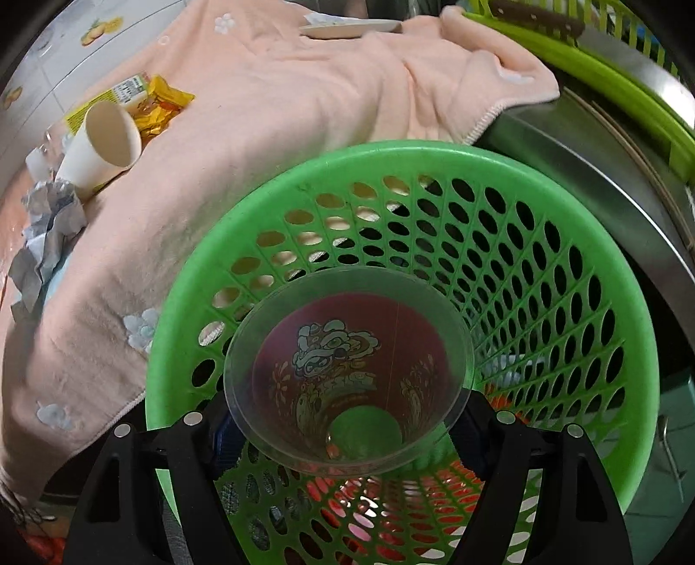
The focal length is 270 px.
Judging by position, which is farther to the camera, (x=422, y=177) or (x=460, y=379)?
(x=422, y=177)

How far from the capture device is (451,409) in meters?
0.07

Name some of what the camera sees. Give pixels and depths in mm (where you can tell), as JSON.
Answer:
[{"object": "green perforated basket", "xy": [543, 270], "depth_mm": 149}, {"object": "clear plastic cup", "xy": [348, 370]}]

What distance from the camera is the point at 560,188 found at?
114 millimetres

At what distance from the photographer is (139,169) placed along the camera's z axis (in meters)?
0.14

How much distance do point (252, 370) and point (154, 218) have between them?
98mm

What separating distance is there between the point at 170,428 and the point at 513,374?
257 millimetres

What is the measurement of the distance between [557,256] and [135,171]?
30.7 cm

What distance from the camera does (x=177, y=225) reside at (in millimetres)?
120

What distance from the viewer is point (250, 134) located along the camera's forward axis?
124mm

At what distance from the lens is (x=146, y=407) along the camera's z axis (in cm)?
9.3

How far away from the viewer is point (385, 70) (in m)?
0.13

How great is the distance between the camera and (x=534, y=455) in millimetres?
53

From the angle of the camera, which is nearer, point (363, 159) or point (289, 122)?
point (289, 122)

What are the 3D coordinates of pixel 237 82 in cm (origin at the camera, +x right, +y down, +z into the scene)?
(-11.1, -21.9, 19.1)

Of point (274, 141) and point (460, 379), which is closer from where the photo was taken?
point (460, 379)

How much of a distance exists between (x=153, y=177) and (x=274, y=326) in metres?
0.13

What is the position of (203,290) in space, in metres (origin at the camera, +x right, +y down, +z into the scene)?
(-0.077, -0.003, 0.130)
